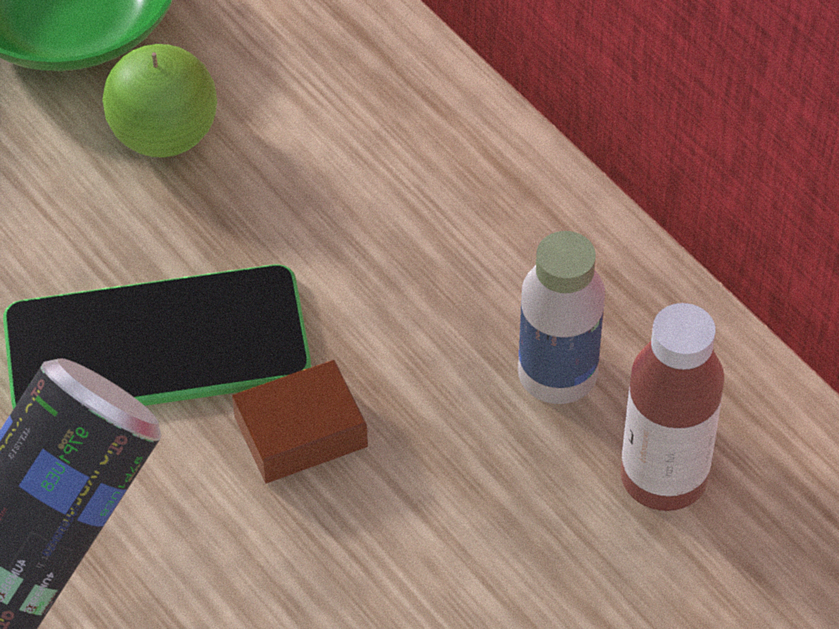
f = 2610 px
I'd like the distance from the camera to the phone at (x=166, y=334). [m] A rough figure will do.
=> 1.4 m
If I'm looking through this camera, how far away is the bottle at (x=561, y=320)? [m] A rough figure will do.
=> 1.3 m
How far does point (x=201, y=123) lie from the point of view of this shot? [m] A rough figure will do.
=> 1.5 m
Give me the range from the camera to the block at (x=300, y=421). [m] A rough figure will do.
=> 1.4 m
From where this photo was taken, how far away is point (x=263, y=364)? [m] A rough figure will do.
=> 1.4 m
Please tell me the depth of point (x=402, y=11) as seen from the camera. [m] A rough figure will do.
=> 1.6 m
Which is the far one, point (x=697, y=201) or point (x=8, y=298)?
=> point (x=697, y=201)
